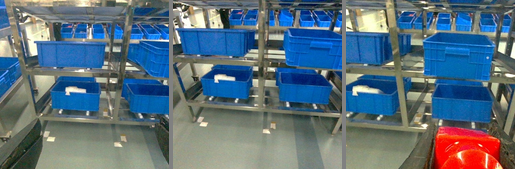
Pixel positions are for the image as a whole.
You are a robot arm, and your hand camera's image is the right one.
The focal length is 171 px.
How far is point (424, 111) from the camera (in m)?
1.64
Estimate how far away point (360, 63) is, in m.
1.00
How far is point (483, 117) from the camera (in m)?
1.18
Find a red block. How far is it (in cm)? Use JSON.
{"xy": [467, 163], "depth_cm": 6.4}
